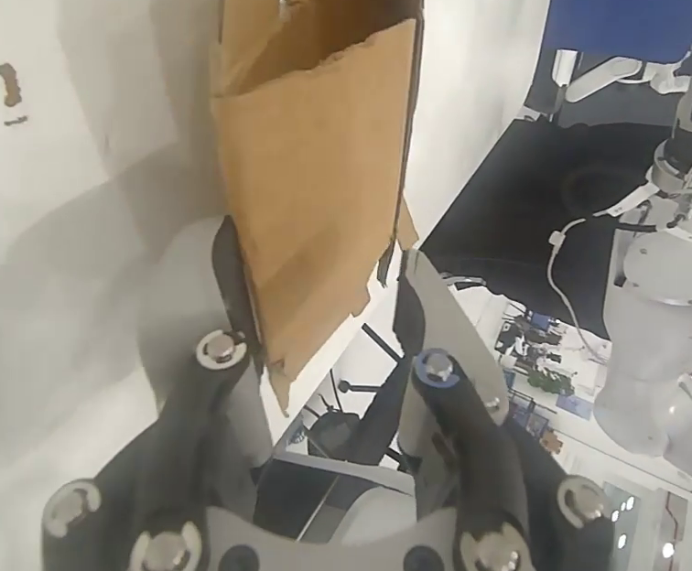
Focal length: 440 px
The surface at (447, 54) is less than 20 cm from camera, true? no
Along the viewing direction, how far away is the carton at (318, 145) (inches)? Depth: 4.7 in.
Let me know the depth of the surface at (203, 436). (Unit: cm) Roughly 7.5 cm from the viewpoint.
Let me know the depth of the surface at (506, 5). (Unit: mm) Depth: 323 mm.
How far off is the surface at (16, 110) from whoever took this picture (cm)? About 8.5 cm from the camera.
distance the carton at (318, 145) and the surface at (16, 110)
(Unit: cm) I get 7.0 cm.
